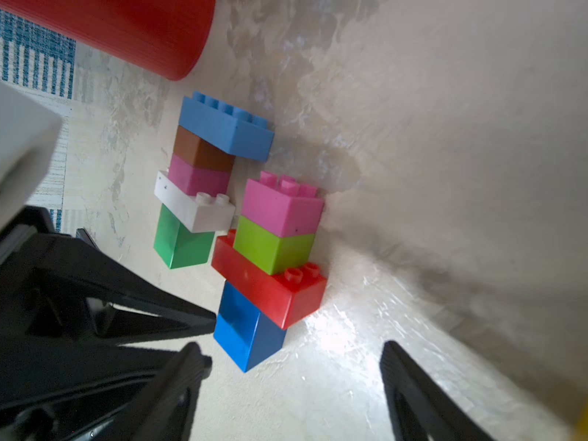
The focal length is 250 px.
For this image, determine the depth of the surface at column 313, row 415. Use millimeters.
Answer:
150 millimeters
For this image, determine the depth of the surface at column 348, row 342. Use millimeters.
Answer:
135 millimeters
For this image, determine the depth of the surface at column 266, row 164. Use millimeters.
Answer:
170 millimeters
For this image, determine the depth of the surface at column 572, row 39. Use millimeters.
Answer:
84 millimeters
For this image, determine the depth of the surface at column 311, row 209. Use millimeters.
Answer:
134 millimeters
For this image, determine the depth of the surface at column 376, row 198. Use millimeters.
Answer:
125 millimeters
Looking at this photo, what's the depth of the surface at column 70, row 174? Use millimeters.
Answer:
513 millimeters
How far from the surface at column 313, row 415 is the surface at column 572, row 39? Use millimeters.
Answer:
197 millimeters
